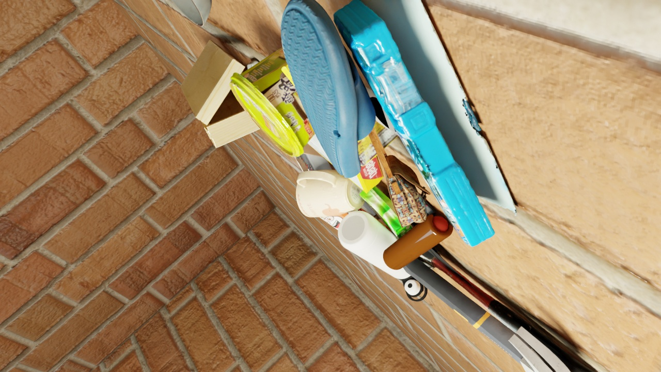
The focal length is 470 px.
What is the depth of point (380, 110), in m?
0.51
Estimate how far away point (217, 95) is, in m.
0.85
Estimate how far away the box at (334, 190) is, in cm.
94.6
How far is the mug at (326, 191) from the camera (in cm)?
81.6
